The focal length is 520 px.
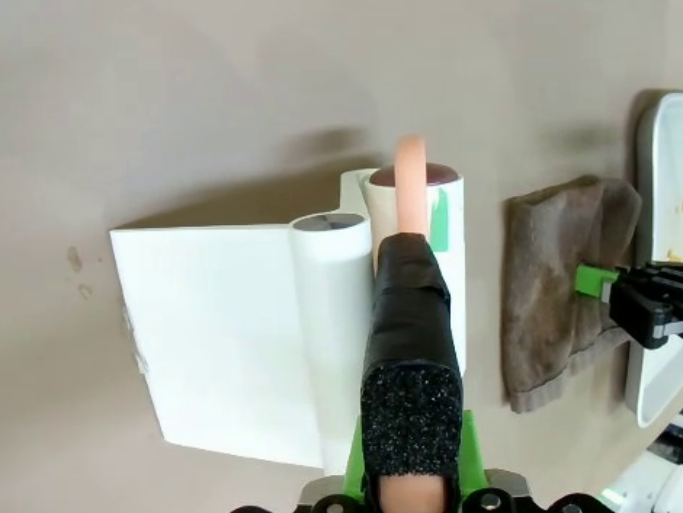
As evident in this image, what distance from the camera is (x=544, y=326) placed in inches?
14.57

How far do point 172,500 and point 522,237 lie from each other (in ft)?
0.883

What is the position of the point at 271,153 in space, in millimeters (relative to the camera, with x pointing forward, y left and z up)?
(236, 32, 47)

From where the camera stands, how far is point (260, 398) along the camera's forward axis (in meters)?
0.198

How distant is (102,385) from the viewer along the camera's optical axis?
0.209 m

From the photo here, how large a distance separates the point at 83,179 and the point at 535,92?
28.4cm

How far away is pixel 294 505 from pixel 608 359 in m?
0.350

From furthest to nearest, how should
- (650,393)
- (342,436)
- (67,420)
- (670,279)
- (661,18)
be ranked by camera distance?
(650,393), (661,18), (670,279), (67,420), (342,436)

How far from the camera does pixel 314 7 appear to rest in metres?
0.233

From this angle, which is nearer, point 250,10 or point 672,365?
point 250,10

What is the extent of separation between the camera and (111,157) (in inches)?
7.76

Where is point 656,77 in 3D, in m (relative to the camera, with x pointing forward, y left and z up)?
(0.432, -0.303, 0.182)

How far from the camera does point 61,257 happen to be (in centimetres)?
19.2

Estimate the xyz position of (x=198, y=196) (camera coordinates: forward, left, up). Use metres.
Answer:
(0.221, 0.062, 0.026)

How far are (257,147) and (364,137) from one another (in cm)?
5.9

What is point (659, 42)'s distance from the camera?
42.9 cm

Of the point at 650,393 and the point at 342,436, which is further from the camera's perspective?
the point at 650,393

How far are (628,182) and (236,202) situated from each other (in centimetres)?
35.4

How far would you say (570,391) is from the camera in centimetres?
43.5

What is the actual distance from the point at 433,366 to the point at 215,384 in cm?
13.3

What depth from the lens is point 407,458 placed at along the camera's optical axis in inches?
3.85

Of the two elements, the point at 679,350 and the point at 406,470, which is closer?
the point at 406,470

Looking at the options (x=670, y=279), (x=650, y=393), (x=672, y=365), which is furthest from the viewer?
(x=672, y=365)
